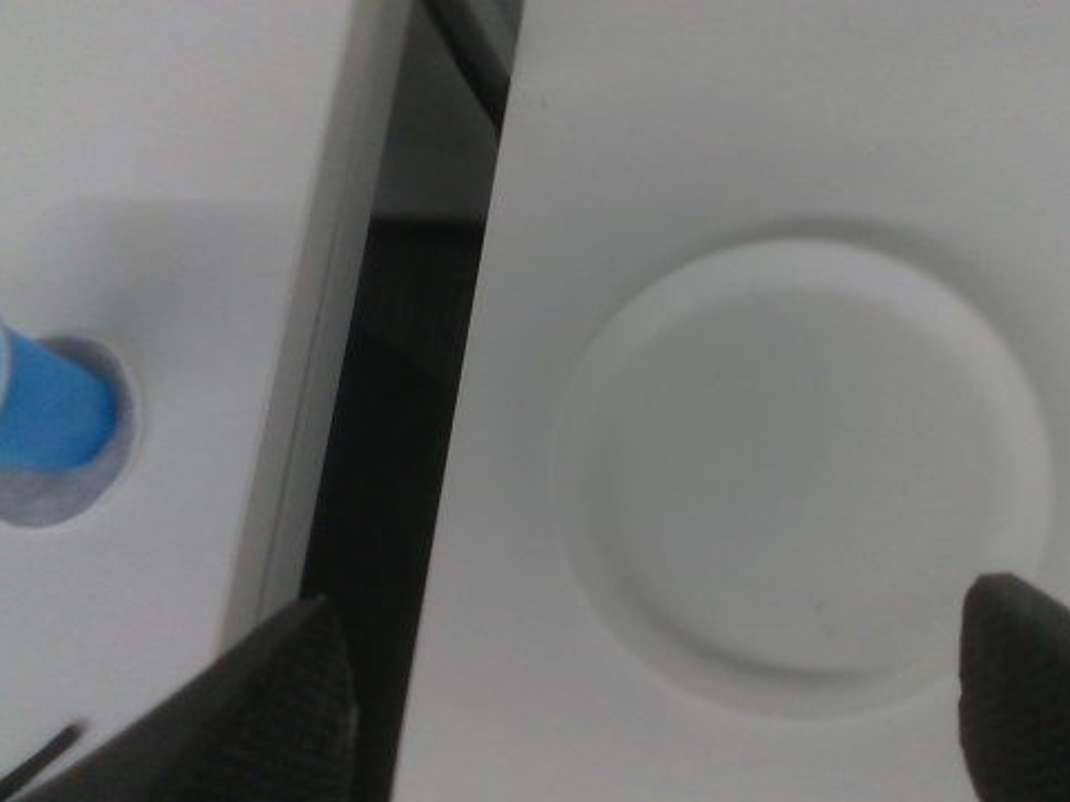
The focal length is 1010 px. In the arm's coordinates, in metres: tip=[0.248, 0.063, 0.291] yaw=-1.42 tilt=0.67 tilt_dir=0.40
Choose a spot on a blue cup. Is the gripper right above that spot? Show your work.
Blue cup: pixel (10, 402)
Where the gripper would land: (799, 661)
Error right in the image: about -0.284 m
Error up in the image: about 0.108 m
Image right, in the arm's axes = (cos(yaw), sin(yaw)) = (cos(-1.42), sin(-1.42)) = (0.150, -0.989)
Image up, in the arm's axes = (-sin(yaw), cos(yaw)) = (0.989, 0.150)
Move = error right * image right + error up * image up = -0.284 * (0.150, -0.989) + 0.108 * (0.989, 0.150) = (0.064, 0.297) m
Target = tip + move = (0.248, 0.063) + (0.064, 0.297) = (0.312, 0.360) m
Distance to move = sqrt(0.064^2 + 0.297^2) = 0.304 m
Lined up (within 0.02 m)? 0.304 >= 0.02, so no
